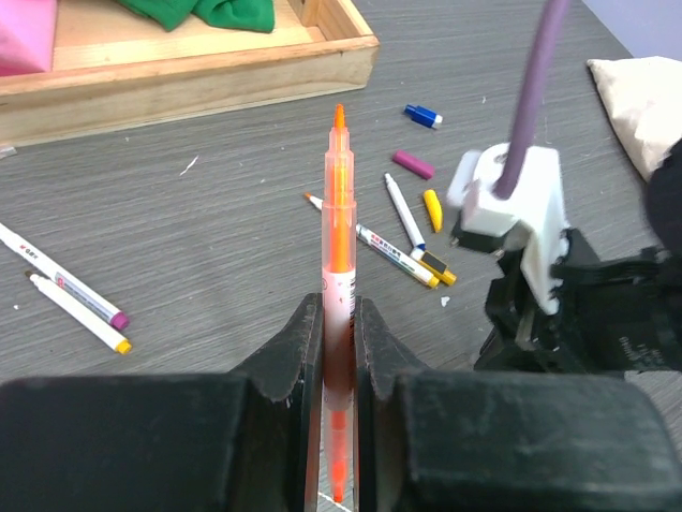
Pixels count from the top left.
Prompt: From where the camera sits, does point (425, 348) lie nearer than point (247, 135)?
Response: yes

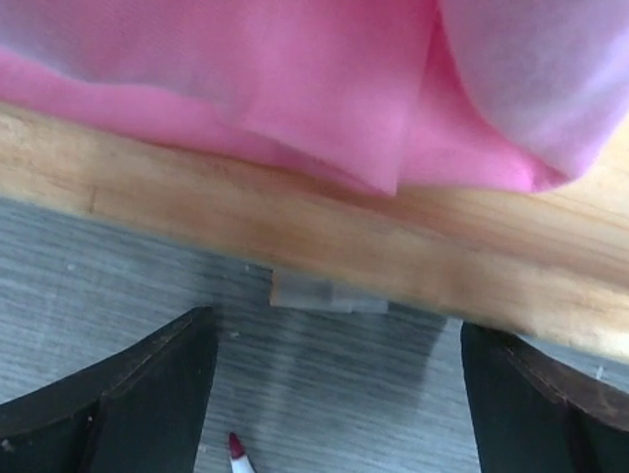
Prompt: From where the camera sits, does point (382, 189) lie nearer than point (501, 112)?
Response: no

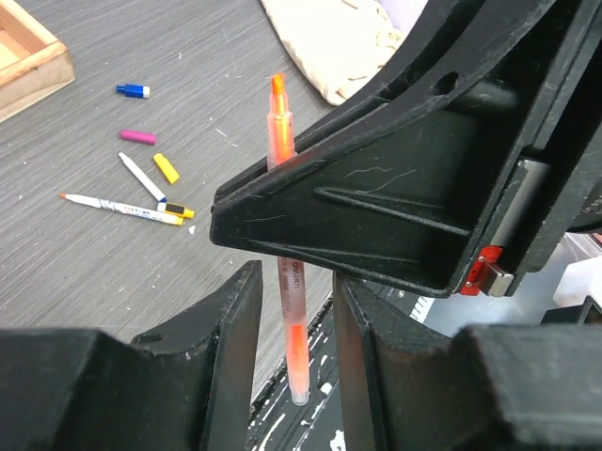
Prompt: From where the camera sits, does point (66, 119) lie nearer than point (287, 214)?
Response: no

